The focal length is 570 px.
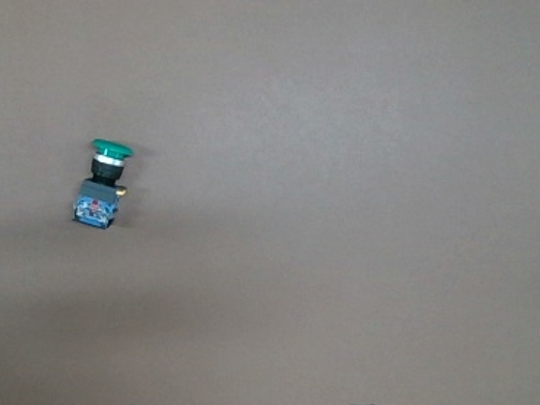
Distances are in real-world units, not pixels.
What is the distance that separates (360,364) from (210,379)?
14.9 centimetres

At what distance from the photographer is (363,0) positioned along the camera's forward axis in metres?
0.538

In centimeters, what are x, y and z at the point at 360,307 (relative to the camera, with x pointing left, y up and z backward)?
(-8.7, -10.3, -56.0)

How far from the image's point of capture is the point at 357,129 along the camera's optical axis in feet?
1.794

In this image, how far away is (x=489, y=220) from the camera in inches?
22.31

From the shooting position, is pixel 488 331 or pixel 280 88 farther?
pixel 488 331

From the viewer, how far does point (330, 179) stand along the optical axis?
54.8 cm

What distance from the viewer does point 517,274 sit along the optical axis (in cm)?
57.3

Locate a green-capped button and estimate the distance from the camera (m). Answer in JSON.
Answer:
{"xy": [101, 184], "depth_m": 0.503}

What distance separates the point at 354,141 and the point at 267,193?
9.7 cm

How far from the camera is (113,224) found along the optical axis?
53.0 centimetres

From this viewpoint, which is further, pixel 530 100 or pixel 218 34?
pixel 530 100

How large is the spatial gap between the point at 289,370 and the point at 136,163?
0.251m

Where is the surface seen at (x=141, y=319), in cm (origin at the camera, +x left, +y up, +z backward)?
(12.5, -11.4, -53.9)

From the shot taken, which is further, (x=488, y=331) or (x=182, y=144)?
(x=488, y=331)

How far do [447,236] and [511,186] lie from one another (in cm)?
7.8

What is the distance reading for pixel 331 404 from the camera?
0.564 meters

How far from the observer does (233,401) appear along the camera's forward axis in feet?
1.819
